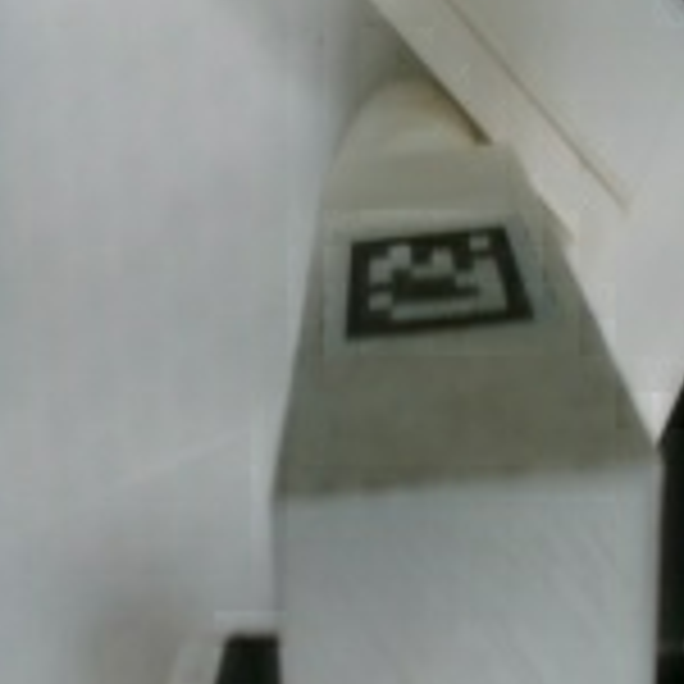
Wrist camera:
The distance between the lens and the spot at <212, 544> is 16 centimeters.
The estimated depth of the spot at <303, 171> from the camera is 15 centimeters.
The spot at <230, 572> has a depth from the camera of 16 centimeters.
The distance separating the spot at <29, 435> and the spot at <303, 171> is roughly 7 centimeters.
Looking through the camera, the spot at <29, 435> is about 16 centimeters away.
